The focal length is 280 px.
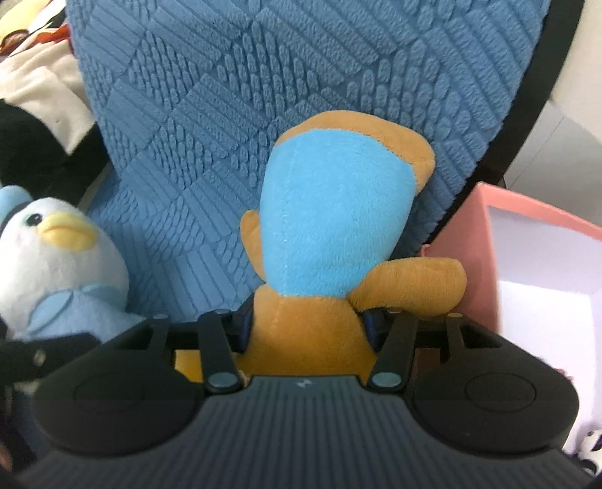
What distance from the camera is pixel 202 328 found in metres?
0.084

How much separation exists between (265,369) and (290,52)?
16.7 centimetres

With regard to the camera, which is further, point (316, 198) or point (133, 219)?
point (133, 219)

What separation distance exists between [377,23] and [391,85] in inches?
1.46

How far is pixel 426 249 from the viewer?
0.205 m

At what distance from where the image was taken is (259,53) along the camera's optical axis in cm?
14.4

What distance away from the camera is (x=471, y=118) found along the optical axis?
0.409 feet

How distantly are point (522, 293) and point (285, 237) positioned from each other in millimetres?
255

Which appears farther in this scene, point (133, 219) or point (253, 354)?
point (133, 219)

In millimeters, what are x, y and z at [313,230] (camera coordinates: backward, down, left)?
(-104, -4, -2)

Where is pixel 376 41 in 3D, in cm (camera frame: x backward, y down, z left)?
(-11.7, -10.6, -3.6)

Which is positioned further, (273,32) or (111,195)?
(111,195)

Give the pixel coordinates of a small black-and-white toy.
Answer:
(593, 448)

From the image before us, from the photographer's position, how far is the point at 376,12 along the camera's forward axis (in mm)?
105

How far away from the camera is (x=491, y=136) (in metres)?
0.125

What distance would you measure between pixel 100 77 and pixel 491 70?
285mm

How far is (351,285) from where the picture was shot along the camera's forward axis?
0.353ft

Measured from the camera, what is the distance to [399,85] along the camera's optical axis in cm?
13.1
